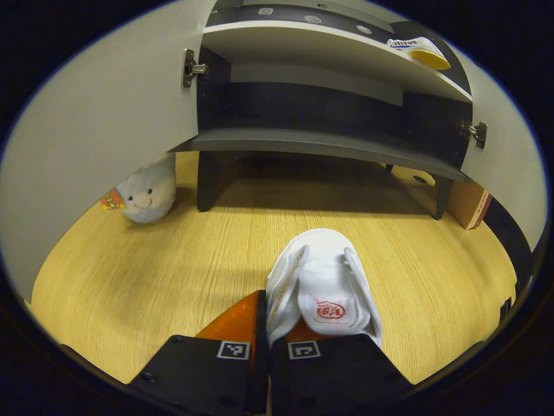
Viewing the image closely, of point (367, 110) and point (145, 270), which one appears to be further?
point (367, 110)

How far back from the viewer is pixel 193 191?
32.6 centimetres

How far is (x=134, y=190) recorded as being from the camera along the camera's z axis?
0.646 feet

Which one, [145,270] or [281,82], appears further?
[281,82]

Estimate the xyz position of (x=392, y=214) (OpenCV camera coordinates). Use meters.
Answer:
(0.222, 0.012, 0.307)

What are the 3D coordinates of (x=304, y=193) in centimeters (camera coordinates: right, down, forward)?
(5.2, -3.0, 34.2)

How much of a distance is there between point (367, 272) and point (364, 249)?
0.136ft

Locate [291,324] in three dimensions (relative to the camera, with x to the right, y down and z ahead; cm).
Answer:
(0.9, 7.6, 8.6)

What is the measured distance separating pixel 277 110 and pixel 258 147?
27.8 cm

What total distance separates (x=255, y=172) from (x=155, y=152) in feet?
0.924

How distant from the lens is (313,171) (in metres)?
0.427

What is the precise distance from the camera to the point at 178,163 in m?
0.436

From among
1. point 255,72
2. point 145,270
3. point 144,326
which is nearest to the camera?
point 144,326

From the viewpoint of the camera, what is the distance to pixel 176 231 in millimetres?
237

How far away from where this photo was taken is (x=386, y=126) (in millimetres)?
410

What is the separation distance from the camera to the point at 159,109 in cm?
11.5

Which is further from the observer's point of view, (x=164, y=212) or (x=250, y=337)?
(x=164, y=212)

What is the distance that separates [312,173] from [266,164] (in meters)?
0.114

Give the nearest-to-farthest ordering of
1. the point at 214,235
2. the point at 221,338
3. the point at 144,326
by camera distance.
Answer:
the point at 221,338
the point at 144,326
the point at 214,235

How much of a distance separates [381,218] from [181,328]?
1.128ft

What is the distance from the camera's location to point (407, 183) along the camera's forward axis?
0.433 metres

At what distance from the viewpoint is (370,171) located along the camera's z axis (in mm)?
468

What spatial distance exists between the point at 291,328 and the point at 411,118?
578 millimetres
